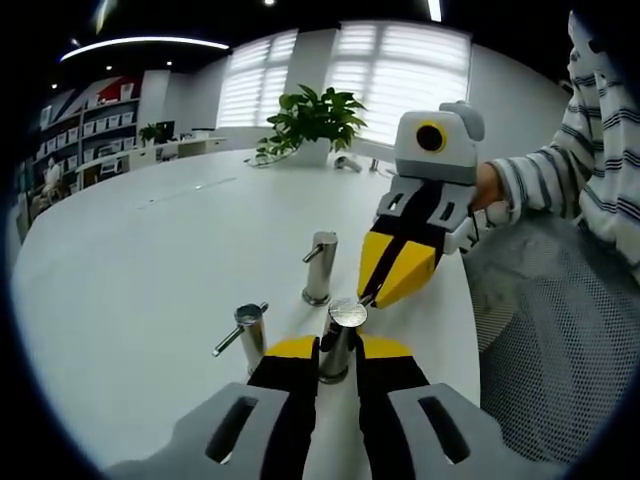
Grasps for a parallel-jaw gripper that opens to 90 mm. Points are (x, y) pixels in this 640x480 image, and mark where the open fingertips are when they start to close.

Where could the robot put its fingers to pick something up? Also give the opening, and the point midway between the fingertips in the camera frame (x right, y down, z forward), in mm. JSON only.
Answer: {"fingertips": [[298, 260], [331, 283]], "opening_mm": 40, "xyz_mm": [-17, 22, 174]}

